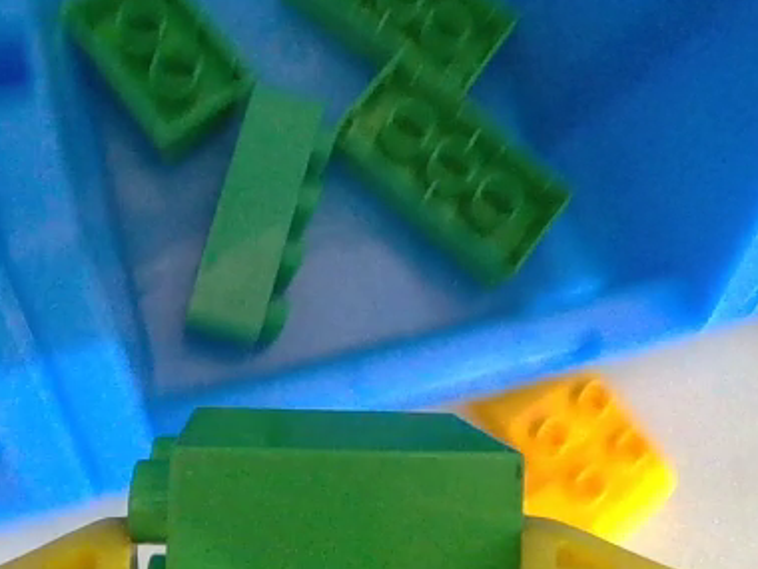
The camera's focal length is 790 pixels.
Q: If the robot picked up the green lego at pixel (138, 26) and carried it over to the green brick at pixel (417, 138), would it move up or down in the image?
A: down
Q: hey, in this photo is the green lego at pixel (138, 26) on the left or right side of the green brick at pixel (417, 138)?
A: left
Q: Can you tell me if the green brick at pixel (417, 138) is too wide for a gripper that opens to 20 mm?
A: yep
